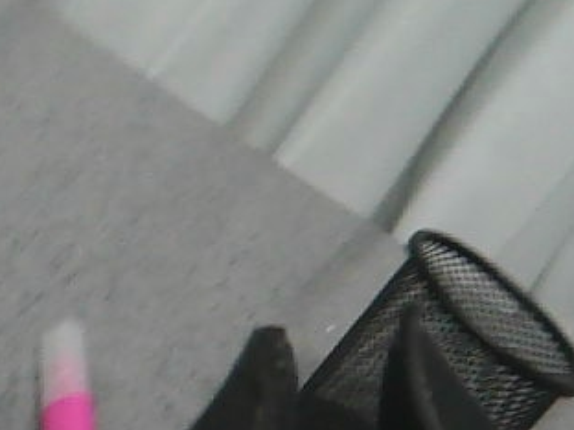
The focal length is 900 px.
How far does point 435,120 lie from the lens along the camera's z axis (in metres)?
0.67

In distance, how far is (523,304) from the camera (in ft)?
1.30

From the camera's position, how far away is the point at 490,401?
0.34 m

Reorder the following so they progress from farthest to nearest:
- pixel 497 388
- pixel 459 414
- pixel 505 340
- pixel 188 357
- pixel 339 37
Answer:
pixel 339 37, pixel 188 357, pixel 505 340, pixel 497 388, pixel 459 414

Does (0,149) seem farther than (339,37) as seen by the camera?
No

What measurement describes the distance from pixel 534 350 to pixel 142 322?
0.530ft

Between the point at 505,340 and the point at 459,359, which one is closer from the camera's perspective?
the point at 459,359

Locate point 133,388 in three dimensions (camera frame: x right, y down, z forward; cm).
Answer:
(-5.7, 6.4, 35.1)

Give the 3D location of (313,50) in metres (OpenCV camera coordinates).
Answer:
(0.019, -0.120, 0.651)

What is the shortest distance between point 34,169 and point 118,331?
106 millimetres

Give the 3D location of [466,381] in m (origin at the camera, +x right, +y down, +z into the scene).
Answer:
(0.066, 0.061, 0.336)

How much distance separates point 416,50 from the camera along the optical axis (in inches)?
24.89

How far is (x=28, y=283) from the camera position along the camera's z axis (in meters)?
0.36

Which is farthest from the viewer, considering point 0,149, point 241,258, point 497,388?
point 241,258

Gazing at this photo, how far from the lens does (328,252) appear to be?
0.59 m

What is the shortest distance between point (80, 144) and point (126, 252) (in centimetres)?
8.9

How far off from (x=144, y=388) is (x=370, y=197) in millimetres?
364

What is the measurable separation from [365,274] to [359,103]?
0.13 metres

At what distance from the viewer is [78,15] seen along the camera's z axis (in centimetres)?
63.5

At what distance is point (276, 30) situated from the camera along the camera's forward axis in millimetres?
622

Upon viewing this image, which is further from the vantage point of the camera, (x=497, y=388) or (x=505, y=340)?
(x=505, y=340)

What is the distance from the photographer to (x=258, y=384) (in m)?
0.10

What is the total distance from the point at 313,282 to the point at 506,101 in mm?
237
